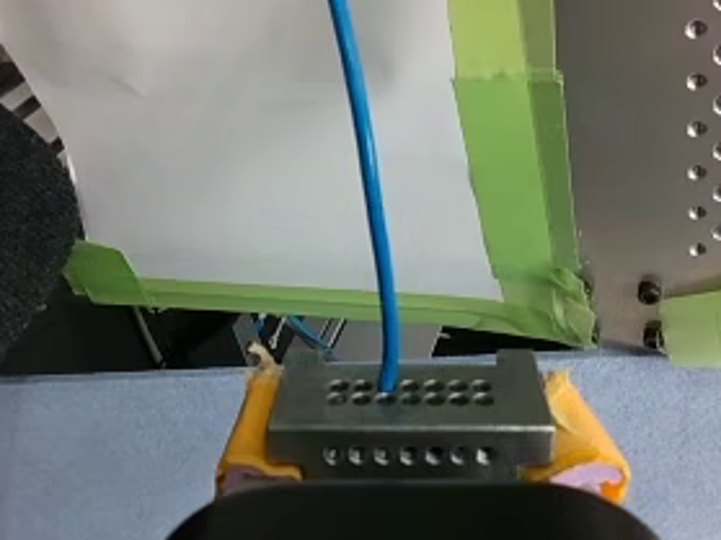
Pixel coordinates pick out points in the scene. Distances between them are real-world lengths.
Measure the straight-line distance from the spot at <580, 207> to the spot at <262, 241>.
Roughly 178 millimetres
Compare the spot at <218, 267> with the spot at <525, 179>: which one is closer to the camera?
The spot at <525, 179>
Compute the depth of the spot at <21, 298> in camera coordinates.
Roughly 438 millimetres
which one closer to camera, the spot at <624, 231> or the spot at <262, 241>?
The spot at <624, 231>
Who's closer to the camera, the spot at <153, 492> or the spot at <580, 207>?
The spot at <580, 207>
